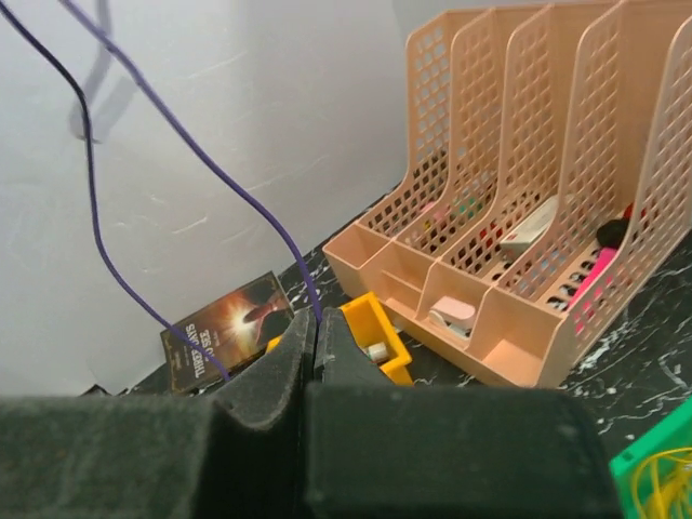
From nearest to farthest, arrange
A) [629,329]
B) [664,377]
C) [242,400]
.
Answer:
[242,400] < [664,377] < [629,329]

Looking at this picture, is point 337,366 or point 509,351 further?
point 509,351

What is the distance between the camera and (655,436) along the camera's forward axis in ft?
1.12

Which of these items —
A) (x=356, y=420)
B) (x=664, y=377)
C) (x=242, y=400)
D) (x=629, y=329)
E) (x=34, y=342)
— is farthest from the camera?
(x=34, y=342)

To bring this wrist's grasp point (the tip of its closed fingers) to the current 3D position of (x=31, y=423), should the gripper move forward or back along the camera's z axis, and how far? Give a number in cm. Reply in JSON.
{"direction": "back", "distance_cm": 11.7}

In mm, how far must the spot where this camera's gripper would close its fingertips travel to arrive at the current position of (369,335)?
436

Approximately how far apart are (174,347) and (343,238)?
319 mm

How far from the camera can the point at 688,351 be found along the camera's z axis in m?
0.46

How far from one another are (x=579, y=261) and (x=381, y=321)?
26.7 cm

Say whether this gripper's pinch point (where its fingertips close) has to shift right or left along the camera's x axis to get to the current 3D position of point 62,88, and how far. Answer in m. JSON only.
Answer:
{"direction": "left", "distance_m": 0.339}

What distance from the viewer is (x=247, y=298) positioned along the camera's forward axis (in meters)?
0.75

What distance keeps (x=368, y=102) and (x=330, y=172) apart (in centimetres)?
13.8

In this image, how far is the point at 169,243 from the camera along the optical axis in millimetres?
713

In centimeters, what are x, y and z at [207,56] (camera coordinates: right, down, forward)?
(-19.3, -28.1, 64.9)

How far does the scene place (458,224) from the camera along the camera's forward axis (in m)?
0.70

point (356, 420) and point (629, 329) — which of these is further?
point (629, 329)

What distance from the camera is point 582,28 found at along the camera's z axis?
1.670ft

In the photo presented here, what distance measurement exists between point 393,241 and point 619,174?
29.2cm

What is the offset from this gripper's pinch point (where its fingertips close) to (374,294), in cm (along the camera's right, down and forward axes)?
(4.3, 2.3, 41.1)

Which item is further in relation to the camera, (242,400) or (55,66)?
(55,66)

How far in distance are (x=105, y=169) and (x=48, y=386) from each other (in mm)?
338

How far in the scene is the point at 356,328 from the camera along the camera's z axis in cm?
57.0

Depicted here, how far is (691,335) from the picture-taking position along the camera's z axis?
47.2cm

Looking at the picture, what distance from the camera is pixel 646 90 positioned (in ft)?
1.64

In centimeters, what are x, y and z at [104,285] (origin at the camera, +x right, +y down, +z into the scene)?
(-35.4, 3.9, 68.1)

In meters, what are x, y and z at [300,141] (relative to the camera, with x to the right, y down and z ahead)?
(-0.076, -0.195, 0.773)

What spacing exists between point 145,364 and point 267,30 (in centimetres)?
55.5
